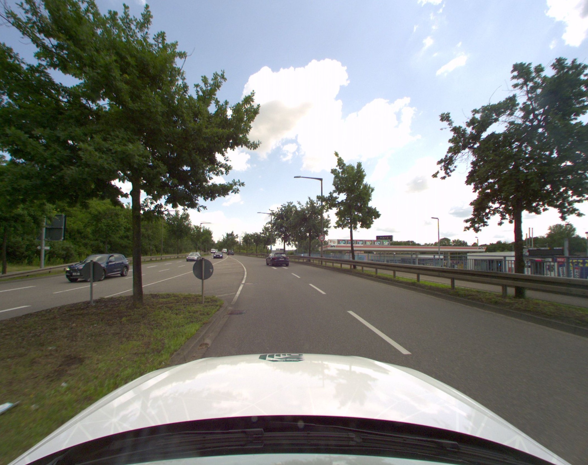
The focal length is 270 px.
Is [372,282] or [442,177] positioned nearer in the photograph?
[442,177]

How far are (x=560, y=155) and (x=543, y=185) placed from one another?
191cm

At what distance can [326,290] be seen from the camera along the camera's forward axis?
35.7 ft

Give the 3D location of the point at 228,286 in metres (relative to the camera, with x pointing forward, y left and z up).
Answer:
(12.46, 3.13, -2.55)

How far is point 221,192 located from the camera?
8690 millimetres

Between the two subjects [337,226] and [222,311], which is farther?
[337,226]

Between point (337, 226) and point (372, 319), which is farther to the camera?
point (337, 226)

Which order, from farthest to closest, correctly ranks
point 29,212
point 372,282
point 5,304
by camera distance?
point 29,212, point 372,282, point 5,304

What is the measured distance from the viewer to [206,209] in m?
7.97

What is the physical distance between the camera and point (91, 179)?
4356mm

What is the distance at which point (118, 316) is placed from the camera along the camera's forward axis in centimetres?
600

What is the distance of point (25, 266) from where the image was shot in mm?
23208

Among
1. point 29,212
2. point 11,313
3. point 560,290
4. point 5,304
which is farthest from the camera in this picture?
point 29,212

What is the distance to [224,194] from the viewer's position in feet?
28.7

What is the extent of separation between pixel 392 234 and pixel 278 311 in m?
52.1

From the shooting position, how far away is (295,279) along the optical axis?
15121 mm

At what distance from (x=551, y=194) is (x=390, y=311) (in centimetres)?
635

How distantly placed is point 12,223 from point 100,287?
9.55 m

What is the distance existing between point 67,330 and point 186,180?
4.47 metres

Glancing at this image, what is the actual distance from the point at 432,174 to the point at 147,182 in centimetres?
794

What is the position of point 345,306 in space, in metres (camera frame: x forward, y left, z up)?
(7.57, -1.42, -2.08)

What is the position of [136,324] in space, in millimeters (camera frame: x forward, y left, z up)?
(5516, 3432, -1967)

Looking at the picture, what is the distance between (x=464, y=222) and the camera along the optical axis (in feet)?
33.0
